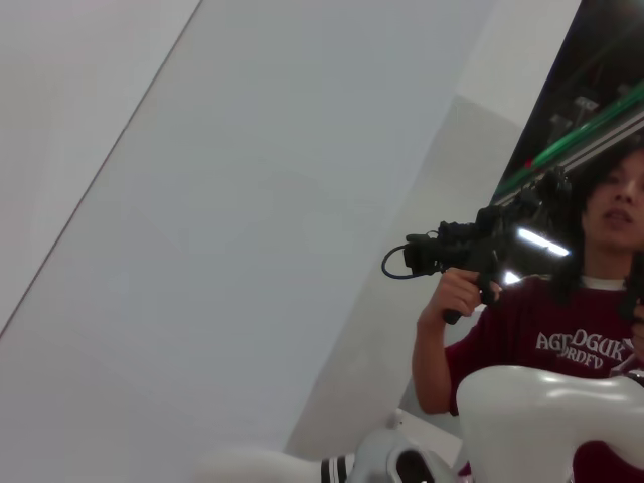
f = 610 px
Operator: In the actual world, pixel (141, 139) is how far from pixel (43, 281)? Tell me briefly.
Robot: Looks like 216 mm.
Operator: What is the distance between the camera and pixel (310, 116)? Answer in a sentence.
Robot: Its depth is about 836 mm.
Operator: Is pixel (365, 62) at a shallower depth than pixel (602, 265)? (yes/no)
Robot: Yes.
Operator: Give me the range from the camera to pixel (141, 139). Tell me briefly.
Robot: Roughly 802 mm from the viewpoint.
